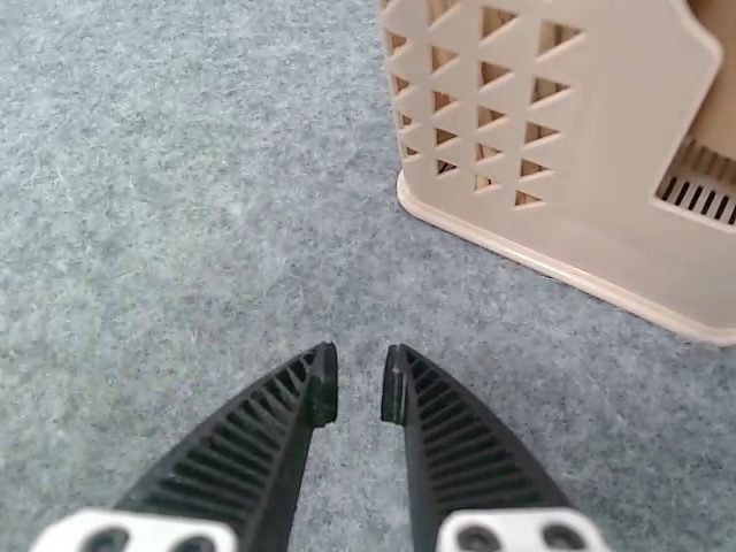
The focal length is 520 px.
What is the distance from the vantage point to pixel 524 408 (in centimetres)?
17.5

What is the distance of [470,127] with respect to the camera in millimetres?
162

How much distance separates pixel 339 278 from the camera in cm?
20.9

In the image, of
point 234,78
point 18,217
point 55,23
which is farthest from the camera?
point 55,23

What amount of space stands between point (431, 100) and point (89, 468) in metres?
0.172

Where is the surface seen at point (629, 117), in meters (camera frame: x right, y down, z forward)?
(0.061, -0.039, 0.127)

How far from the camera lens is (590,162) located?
0.145 meters

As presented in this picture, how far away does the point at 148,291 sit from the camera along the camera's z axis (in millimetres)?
218

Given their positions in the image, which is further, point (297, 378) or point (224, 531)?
point (297, 378)

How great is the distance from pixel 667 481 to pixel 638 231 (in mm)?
77

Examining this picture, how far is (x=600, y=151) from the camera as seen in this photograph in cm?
14.0

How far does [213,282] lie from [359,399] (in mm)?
81

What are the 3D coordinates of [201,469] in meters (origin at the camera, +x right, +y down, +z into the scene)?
(-0.030, 0.032, 0.086)

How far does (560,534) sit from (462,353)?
0.111m

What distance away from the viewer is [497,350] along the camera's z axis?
0.186 metres

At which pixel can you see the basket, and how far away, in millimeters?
[598, 150], 140 millimeters

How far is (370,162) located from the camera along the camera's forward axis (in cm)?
23.8

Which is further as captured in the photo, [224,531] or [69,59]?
[69,59]
